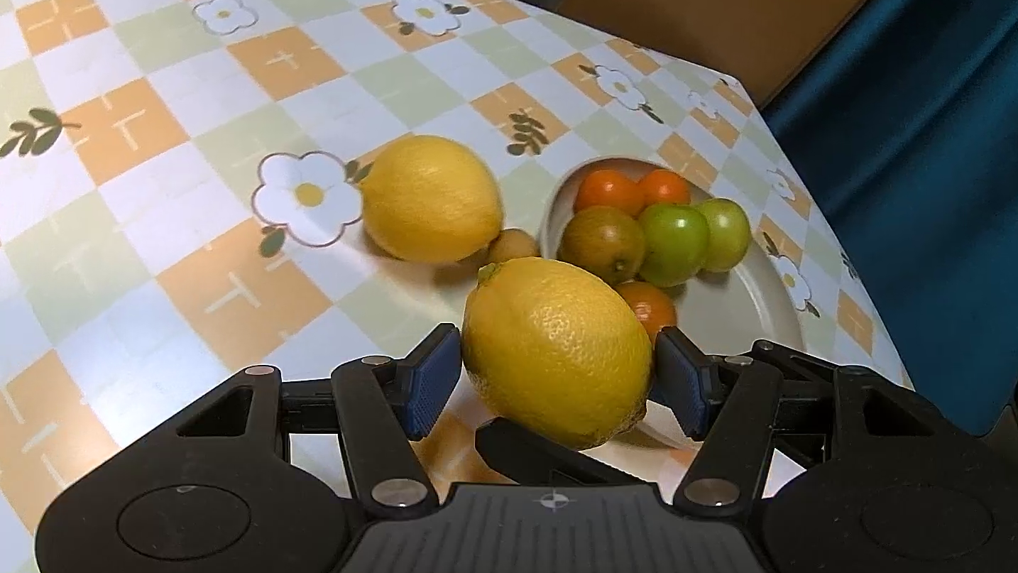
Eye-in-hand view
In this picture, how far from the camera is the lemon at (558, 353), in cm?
13.8 cm, roughly.
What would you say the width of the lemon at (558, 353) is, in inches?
Maybe 2.3 in.
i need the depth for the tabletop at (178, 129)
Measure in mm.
Approximately 207 mm.
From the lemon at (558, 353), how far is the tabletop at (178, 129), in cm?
Approximately 21.0 cm.
